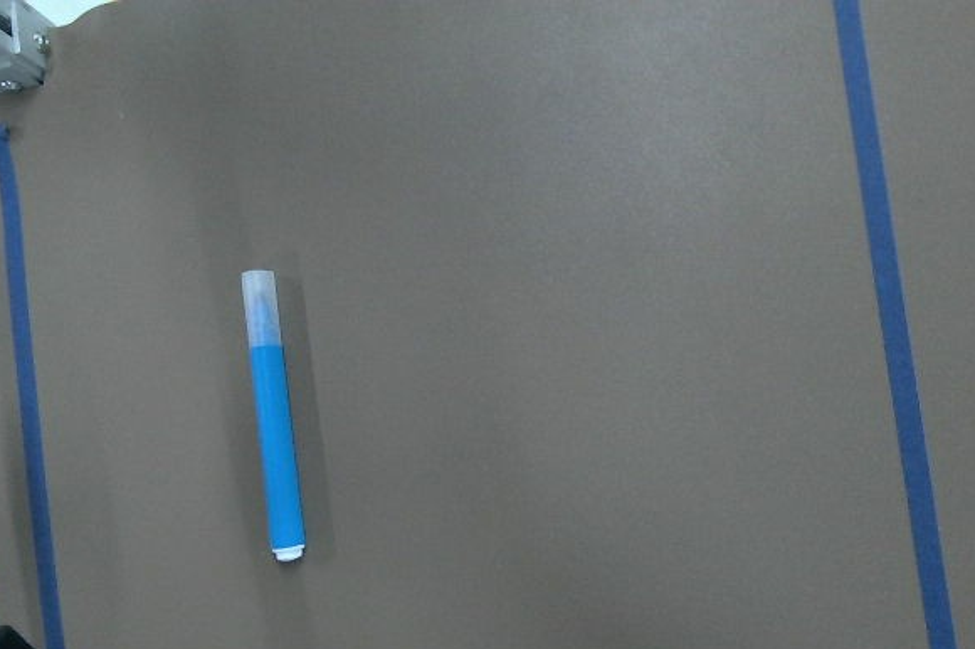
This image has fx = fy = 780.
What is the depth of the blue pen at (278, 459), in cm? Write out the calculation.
Real span: about 13.3 cm
Opposite edges: (258, 272), (289, 561)
Apparent span = sqrt((289 - 258)^2 + (561 - 272)^2) = 291 px
Distance = focal length * real span / apparent span = 780 * 13.3 / 291 = 35.6 cm
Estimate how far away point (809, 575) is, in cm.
32.3
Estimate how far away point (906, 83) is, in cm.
32.4
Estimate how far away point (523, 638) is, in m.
0.34
